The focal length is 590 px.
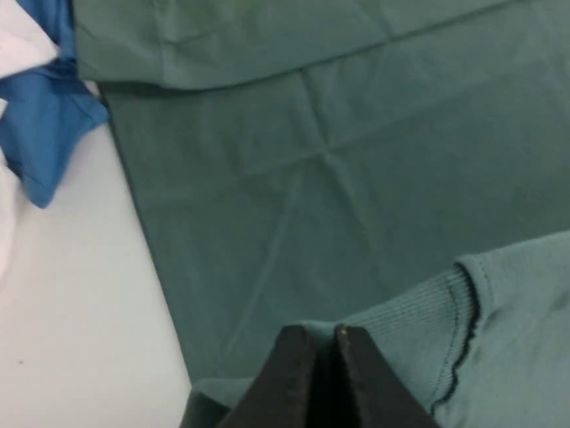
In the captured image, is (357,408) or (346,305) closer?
(357,408)

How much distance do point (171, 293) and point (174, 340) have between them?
3.2 centimetres

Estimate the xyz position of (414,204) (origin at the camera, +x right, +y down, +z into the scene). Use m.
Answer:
(0.085, -0.006, 0.388)

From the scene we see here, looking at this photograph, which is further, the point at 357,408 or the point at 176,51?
the point at 176,51

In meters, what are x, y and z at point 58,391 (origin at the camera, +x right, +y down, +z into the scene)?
(-0.152, 0.120, 0.409)

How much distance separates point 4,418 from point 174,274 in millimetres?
150

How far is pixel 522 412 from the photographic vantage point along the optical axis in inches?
8.63

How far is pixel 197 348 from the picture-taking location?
0.398 m

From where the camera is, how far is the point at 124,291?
414 mm

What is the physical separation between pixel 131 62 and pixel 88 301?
17.1 cm

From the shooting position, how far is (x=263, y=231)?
1.315 ft

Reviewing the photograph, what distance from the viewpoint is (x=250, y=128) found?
1.372 feet

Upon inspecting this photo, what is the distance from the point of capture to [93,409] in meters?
0.404

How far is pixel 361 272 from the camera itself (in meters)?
0.385

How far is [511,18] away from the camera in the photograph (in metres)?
0.409

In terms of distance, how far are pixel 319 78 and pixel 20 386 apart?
0.967 feet

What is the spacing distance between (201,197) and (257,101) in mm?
78

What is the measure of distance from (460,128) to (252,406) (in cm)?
34.2

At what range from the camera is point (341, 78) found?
0.414m

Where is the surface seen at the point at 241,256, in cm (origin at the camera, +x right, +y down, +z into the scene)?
(-2.9, 2.9, 40.2)
